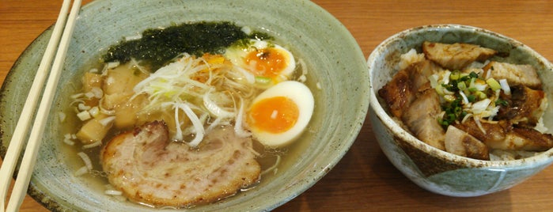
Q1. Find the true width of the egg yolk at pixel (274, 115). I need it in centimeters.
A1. about 3 centimeters

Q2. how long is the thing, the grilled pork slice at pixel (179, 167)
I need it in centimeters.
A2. about 9 centimeters

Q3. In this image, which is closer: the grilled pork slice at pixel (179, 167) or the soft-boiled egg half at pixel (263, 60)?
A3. the grilled pork slice

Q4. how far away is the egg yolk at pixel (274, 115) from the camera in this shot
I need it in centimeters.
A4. about 35 centimeters

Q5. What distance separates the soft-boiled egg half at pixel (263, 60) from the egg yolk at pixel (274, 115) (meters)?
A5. about 0.06 meters

